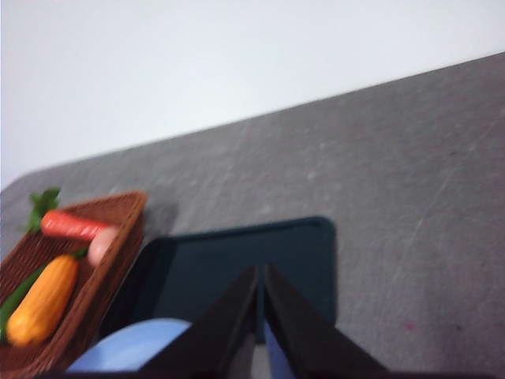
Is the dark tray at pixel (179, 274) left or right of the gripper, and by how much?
Lining my fingers up with the dark tray takes a sideways move of 0.098 m left.
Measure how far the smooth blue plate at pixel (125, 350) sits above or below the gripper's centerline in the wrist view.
The gripper's vertical error to the smooth blue plate, expressed in its own frame, is 0.206 m down.
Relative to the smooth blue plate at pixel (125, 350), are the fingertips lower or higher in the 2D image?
The fingertips are higher in the 2D image.
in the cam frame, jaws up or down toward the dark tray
Per the wrist feed, pointing the jaws at the dark tray needs a move down.
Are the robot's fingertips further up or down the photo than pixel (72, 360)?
The robot's fingertips are further up in the photo.
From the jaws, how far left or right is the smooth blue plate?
The left-right offset of the smooth blue plate with respect to the end effector is 0.133 m left.
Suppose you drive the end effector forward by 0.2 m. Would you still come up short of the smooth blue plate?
no
